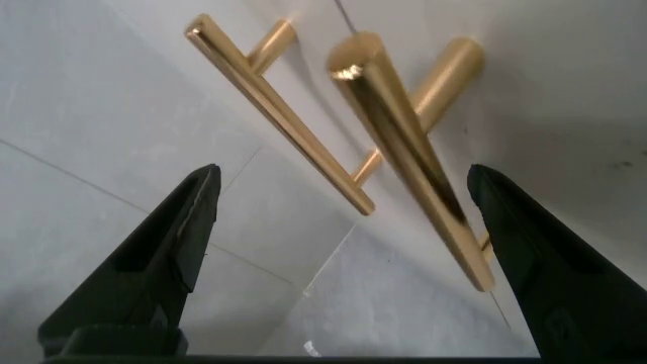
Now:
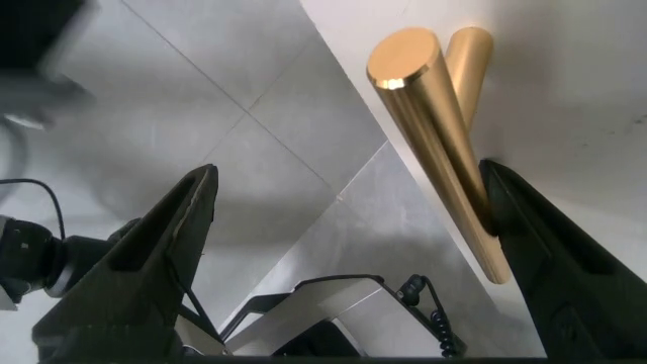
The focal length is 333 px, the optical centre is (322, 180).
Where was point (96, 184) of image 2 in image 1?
out of view
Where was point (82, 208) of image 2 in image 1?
out of view
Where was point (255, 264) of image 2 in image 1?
out of view
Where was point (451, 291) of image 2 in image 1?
out of view
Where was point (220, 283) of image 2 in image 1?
out of view
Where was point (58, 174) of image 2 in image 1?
out of view
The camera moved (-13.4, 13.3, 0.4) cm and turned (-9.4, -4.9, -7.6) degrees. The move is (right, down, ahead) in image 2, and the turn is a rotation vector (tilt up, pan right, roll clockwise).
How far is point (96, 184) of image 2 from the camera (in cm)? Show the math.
Same point in image 1: out of view, so can't triangulate
Estimated depth ≈ 57.8 cm
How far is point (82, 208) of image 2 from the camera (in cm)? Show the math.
Same point in image 1: out of view, so can't triangulate
Estimated depth ≈ 58.8 cm
